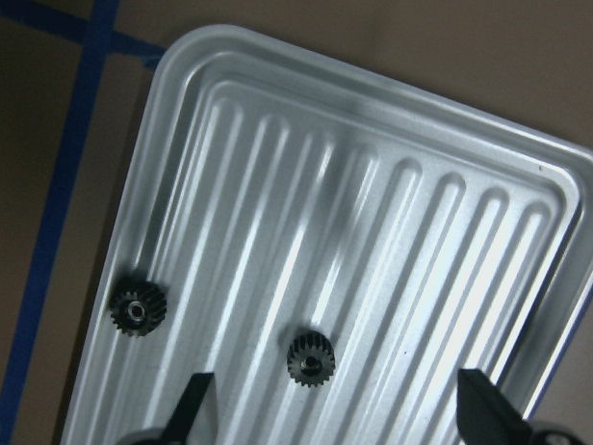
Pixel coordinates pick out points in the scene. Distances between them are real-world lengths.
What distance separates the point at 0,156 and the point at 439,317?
0.21 metres

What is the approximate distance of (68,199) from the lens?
0.650 ft

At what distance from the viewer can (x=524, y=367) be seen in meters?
0.21

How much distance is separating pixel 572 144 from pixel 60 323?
0.24 metres

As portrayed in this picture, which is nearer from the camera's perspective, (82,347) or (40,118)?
(40,118)

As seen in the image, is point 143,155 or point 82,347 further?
point 82,347

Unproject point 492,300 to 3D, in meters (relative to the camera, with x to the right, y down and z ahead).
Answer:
(0.090, 0.036, 0.205)

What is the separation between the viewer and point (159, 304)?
19.9 cm

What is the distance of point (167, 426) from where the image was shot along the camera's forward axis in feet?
0.38

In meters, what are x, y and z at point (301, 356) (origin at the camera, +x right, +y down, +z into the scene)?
(0.002, 0.060, 0.198)

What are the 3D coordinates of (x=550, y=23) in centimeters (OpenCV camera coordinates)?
(10.4, -8.2, 18.2)

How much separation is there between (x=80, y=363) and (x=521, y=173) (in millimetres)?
212

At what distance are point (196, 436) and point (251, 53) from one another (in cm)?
14.0

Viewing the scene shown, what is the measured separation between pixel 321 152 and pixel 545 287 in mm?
121

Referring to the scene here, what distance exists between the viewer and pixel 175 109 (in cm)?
18.7

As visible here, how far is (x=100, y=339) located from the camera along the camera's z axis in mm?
202

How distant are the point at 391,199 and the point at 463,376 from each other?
8.1cm

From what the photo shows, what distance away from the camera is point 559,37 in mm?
183

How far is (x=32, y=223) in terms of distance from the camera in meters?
0.20

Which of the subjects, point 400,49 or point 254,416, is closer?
point 400,49

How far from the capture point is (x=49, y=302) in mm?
208
